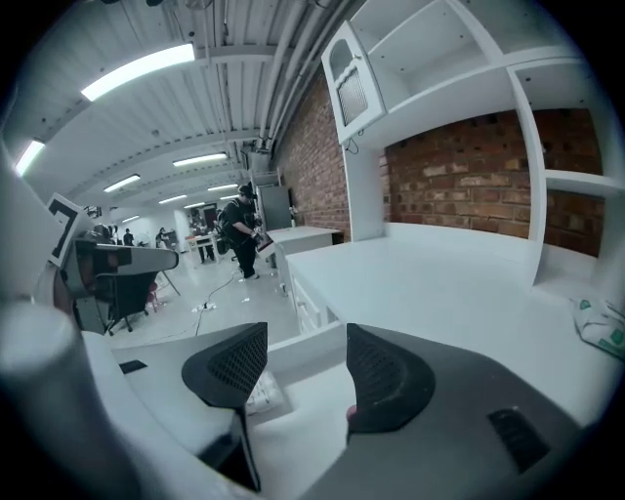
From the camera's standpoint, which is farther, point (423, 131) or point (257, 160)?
point (257, 160)

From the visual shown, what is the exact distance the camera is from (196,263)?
3.547 meters

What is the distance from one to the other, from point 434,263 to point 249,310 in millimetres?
1655

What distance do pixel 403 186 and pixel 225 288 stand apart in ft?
7.988

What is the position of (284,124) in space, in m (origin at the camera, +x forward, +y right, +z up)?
(2.019, -0.439, 2.152)

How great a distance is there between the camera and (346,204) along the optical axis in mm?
1214

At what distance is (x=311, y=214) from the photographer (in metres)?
1.948

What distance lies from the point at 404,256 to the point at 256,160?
12.838 ft

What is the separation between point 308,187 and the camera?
6.078ft

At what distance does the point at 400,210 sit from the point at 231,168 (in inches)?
175.02

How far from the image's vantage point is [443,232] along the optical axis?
0.489 metres

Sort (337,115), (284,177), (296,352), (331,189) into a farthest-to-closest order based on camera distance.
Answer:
(284,177)
(331,189)
(337,115)
(296,352)

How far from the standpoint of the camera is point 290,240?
3.929 feet

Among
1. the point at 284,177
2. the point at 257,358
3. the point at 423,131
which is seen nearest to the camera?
the point at 257,358

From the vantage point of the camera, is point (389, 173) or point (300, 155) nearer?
point (389, 173)

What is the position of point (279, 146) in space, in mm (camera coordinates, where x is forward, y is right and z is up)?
(2647, -638, 2174)

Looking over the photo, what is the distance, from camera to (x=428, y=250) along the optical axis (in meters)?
0.477

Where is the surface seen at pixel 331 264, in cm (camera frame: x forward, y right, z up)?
(49.7, 7.1, -4.1)

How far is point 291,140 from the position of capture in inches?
78.97

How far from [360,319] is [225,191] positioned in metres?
4.846

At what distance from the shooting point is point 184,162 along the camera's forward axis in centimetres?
222.5

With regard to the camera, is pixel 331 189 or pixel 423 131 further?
pixel 331 189

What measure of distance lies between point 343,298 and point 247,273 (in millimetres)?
2340
